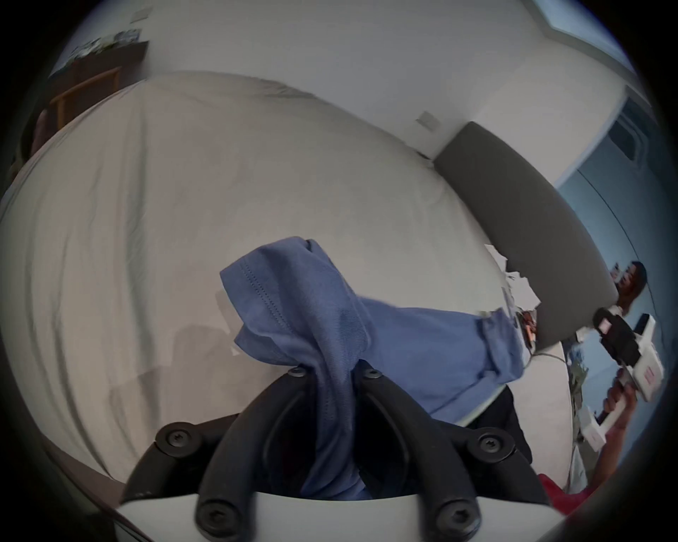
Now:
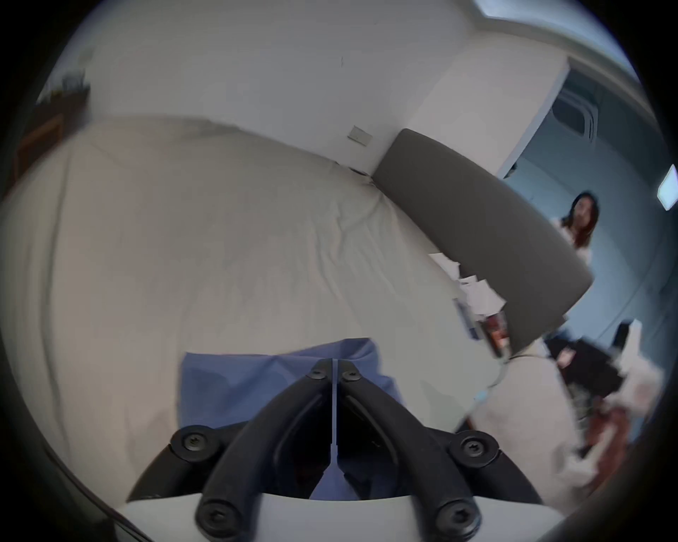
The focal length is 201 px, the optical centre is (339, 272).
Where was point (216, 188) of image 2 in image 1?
[323, 149]
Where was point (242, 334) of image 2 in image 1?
[381, 279]
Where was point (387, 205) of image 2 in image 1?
[450, 192]
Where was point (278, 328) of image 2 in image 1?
[403, 279]
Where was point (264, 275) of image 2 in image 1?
[385, 233]
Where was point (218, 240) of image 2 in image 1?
[343, 195]
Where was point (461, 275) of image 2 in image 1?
[507, 269]
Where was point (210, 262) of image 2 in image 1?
[343, 213]
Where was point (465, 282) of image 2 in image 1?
[511, 276]
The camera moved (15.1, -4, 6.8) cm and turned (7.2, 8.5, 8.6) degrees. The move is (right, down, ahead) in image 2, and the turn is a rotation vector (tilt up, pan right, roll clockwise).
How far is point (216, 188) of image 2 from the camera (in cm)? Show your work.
In image 1: (323, 149)
Lens distortion: too large to triangulate
Depth by eye ≈ 41.9 cm
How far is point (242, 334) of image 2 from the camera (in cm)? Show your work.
In image 1: (381, 279)
Lens distortion: too large to triangulate
Depth by eye ≈ 23.8 cm
